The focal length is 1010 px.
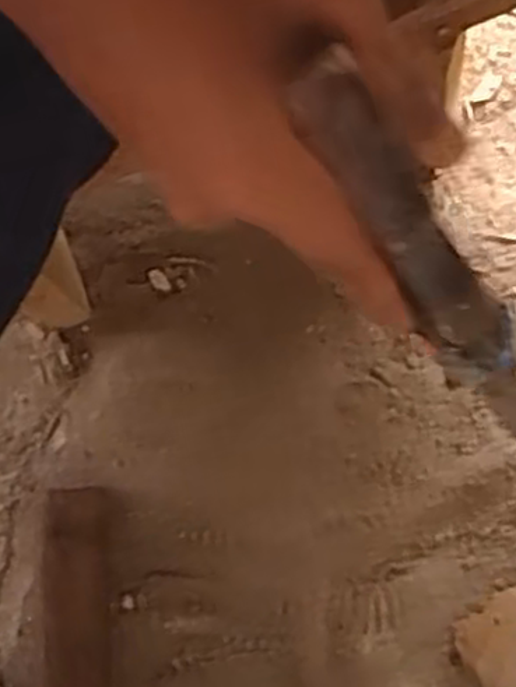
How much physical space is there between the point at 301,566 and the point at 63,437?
0.455 ft

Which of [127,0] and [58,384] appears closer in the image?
[127,0]

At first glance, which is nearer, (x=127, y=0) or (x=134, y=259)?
(x=127, y=0)

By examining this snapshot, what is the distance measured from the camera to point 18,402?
0.539m

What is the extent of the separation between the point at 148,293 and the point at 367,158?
0.307m

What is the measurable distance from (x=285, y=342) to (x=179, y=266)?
71mm

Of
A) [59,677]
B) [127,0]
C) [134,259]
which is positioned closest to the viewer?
[127,0]

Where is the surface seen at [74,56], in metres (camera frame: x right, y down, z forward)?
(-0.042, -0.066, 0.234)

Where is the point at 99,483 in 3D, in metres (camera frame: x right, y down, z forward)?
(-0.078, 0.069, 0.514)

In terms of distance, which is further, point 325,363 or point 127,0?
point 325,363

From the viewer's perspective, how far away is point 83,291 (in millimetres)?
539

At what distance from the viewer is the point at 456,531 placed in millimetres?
510

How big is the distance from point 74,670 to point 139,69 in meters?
0.349

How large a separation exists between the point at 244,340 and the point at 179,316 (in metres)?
0.036

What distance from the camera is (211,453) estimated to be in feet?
1.690

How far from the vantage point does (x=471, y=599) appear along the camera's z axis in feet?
1.660

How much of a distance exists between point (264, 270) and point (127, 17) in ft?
1.006

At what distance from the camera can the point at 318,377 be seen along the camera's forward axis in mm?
516

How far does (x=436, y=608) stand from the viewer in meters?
0.507

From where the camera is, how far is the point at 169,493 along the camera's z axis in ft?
1.680

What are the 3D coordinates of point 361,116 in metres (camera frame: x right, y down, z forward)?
(0.024, -0.054, 0.236)

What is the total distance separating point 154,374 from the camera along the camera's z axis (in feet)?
1.712

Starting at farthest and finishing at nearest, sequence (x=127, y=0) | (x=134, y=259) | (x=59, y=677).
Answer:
1. (x=134, y=259)
2. (x=59, y=677)
3. (x=127, y=0)
